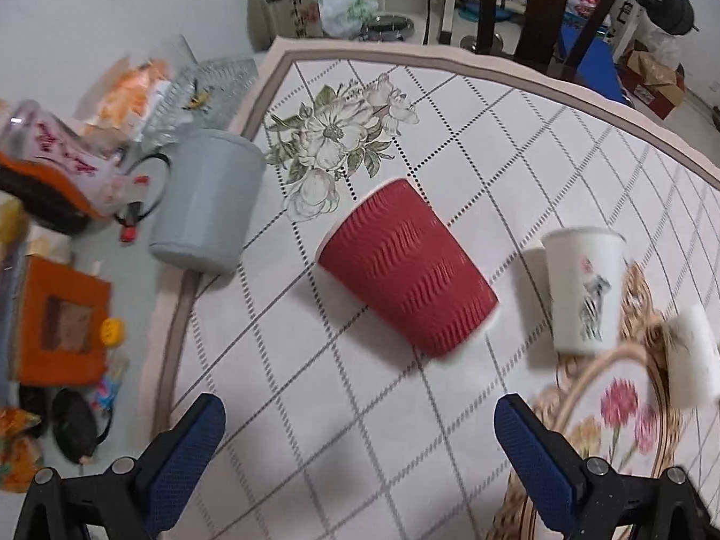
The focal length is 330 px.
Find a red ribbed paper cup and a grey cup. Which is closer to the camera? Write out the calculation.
Red ribbed paper cup: pixel (392, 252), depth ~ 18.5 cm
Grey cup: pixel (216, 169), depth ~ 21.8 cm
Depths: 18.5 < 21.8
Closer to the camera: red ribbed paper cup
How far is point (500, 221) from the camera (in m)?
0.260
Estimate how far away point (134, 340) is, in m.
0.280
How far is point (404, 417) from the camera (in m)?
0.238
